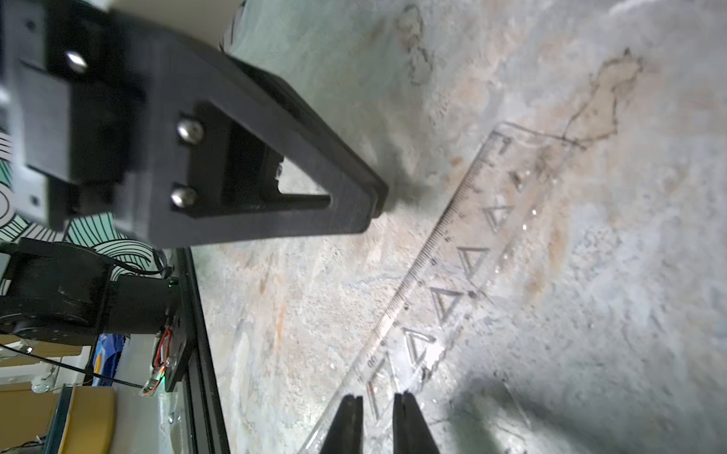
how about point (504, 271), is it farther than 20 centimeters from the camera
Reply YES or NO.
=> NO
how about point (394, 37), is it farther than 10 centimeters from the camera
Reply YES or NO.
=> YES
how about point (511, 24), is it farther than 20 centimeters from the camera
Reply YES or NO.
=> NO
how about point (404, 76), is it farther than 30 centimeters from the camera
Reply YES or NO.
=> NO
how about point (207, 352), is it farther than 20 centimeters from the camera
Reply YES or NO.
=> YES
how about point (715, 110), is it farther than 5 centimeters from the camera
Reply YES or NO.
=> YES
